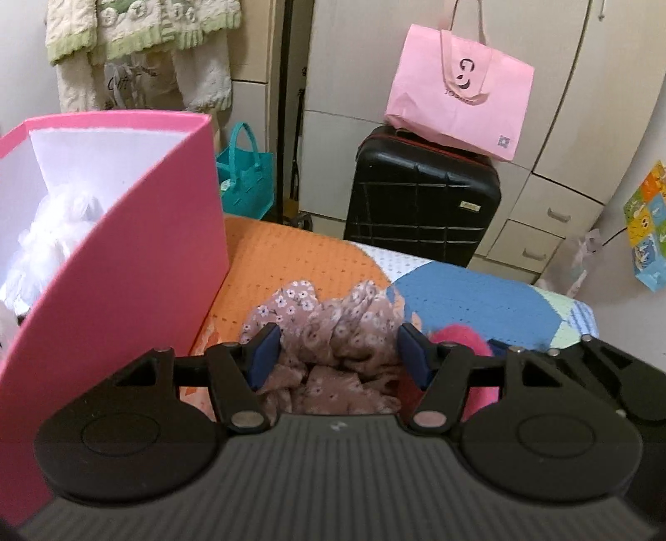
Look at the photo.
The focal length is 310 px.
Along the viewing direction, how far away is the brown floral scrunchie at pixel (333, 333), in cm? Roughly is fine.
13 centimeters.
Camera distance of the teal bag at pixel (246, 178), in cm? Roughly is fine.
81 centimeters.
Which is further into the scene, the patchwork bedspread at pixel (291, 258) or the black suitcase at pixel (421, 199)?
The black suitcase.
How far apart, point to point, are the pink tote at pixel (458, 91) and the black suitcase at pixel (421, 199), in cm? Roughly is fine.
27 centimeters.
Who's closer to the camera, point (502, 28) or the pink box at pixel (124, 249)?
The pink box at pixel (124, 249).
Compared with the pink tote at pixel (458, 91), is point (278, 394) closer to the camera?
Yes.
